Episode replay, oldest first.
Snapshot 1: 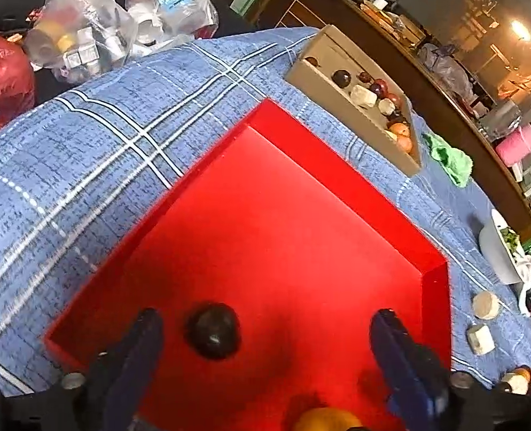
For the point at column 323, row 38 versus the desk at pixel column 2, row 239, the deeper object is the point at column 323, row 38.
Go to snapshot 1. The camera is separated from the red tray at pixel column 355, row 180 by 27.7 cm.
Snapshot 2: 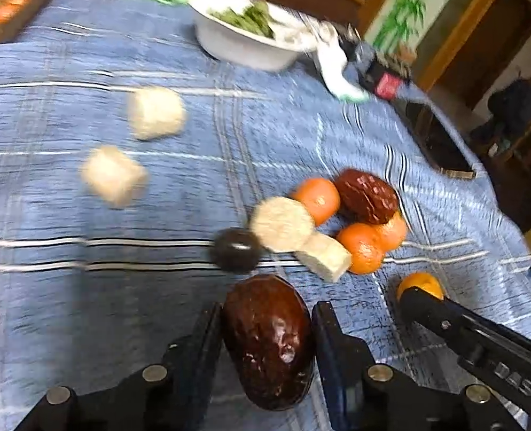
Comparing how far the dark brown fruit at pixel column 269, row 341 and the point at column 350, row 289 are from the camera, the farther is the point at column 350, row 289.
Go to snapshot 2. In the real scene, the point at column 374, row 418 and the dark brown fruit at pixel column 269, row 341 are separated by 4.3 cm, point to point.
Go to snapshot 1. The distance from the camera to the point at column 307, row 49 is 38.8 cm.
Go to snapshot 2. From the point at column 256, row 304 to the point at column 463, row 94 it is 500.5 cm.
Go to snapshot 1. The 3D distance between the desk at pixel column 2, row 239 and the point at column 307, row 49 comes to 39.6 cm.
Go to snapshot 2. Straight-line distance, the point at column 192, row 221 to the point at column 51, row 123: 13.0 cm.
